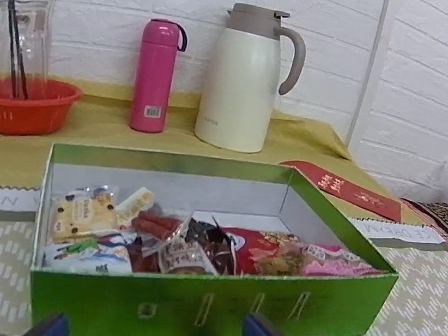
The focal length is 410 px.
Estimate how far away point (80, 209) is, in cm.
38.9
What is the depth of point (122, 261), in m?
0.292
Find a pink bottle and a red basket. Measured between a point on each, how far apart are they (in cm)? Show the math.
Pink bottle: pixel (161, 37), depth ≈ 62.9 cm
Red basket: pixel (7, 115), depth ≈ 55.7 cm
Gap in the image plane ≈ 27.3 cm
Depth gap = 62.9 - 55.7 = 7.2 cm
Total distance = √(gap in the image plane² + depth gap²) = √(27.3² + 7.2²) = 28.2 cm
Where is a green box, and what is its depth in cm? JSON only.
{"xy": [143, 310], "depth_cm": 25.1}
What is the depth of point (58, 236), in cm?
35.7
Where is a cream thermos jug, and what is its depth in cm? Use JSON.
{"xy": [237, 103], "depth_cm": 66.5}
